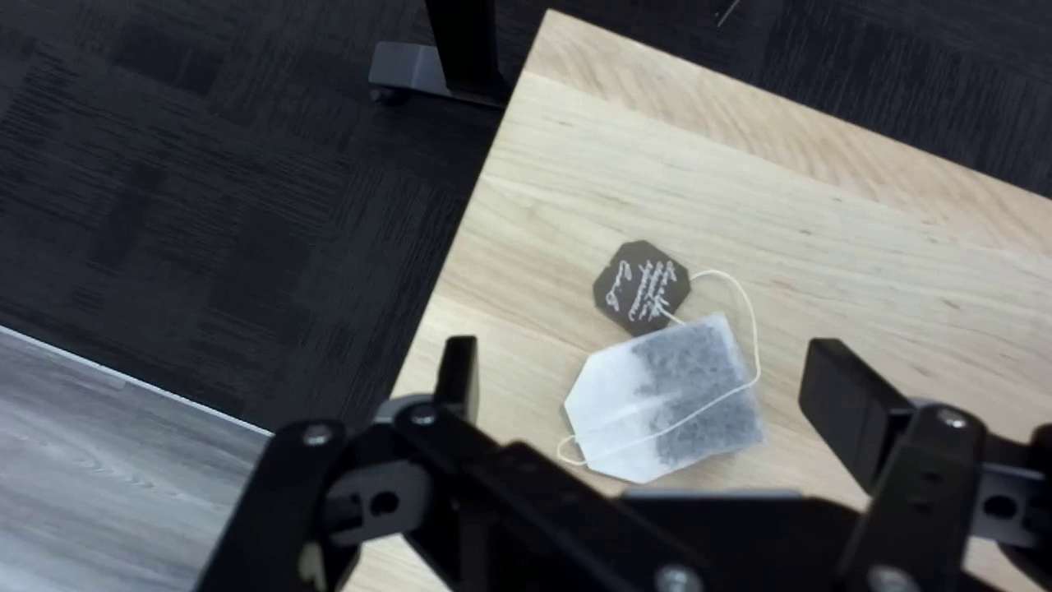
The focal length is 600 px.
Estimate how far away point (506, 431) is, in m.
0.199
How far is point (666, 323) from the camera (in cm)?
20.1
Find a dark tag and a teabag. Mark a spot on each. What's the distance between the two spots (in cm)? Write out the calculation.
Dark tag: at (641, 286), depth ≈ 20.2 cm
Teabag: at (655, 376), depth ≈ 19.6 cm
Gap in the image plane ≈ 3.0 cm
Depth gap = 20.2 - 19.6 = 0.6 cm
Total distance = √(gap in the image plane² + depth gap²) = √(3.0² + 0.6²) = 3.1 cm
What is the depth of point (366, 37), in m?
1.096
